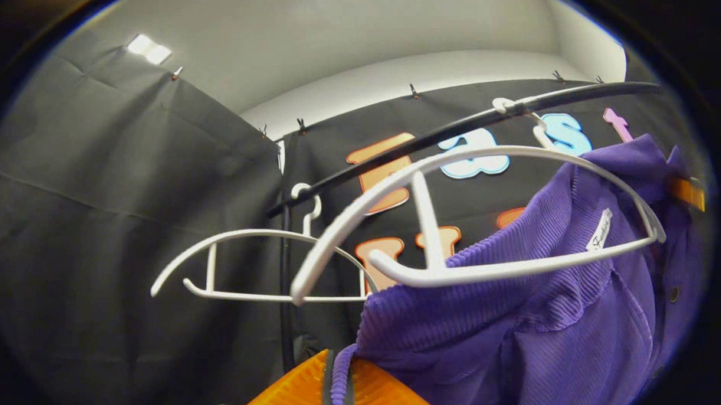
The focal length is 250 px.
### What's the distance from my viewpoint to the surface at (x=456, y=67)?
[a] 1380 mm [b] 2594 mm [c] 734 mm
a

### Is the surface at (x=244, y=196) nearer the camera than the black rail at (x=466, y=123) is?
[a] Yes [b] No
b

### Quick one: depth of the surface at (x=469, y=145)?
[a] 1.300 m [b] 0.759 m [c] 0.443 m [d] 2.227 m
b

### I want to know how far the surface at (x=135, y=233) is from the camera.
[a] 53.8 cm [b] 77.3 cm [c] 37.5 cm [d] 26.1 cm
c

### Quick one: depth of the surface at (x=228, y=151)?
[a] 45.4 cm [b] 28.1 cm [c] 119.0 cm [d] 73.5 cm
d

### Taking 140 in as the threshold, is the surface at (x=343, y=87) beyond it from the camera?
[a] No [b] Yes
a

